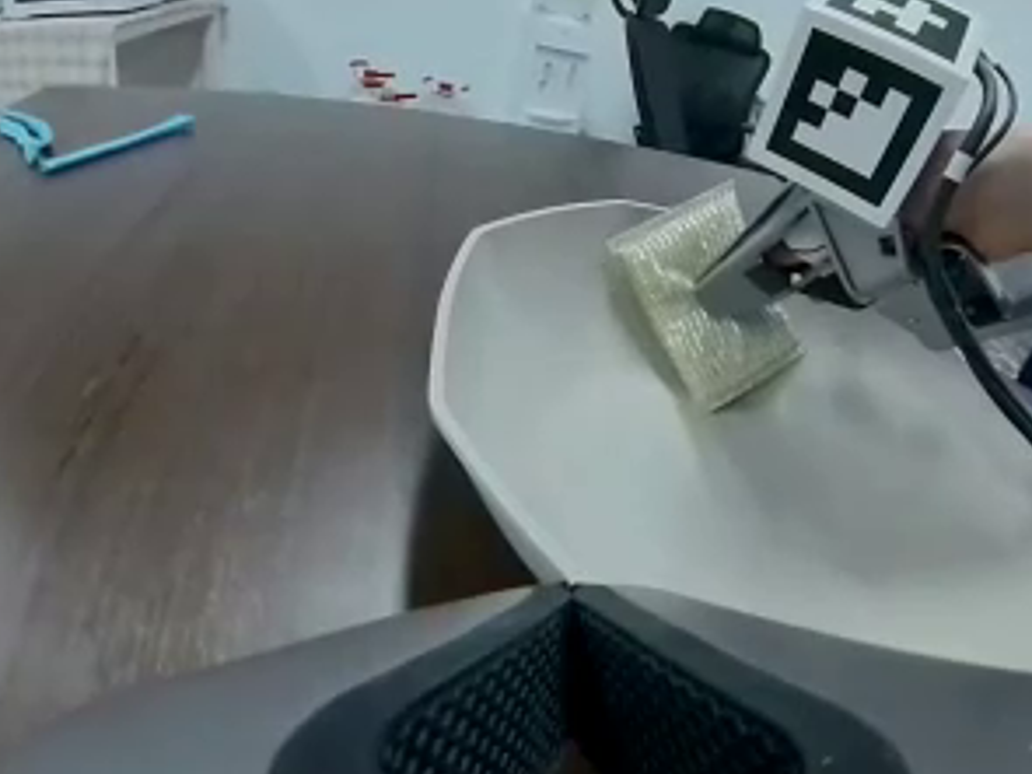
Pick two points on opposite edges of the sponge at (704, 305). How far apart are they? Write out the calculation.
Actual span ≈ 12.4 cm
Edges: (663, 216), (745, 393)
Apparent span = sqrt((745 - 663)^2 + (393 - 216)^2) = 195 px
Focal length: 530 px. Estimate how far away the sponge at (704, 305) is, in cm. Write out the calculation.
Distance from the camera = focal length * actual span / apparent span = 530 * 12.4 / 195 = 33.7 cm
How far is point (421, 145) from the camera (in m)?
0.609
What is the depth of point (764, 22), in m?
2.528
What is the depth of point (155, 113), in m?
0.534
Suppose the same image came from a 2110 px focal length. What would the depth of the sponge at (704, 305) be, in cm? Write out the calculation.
Distance from the camera = focal length * actual span / apparent span = 2110 * 12.4 / 195 = 134.2 cm
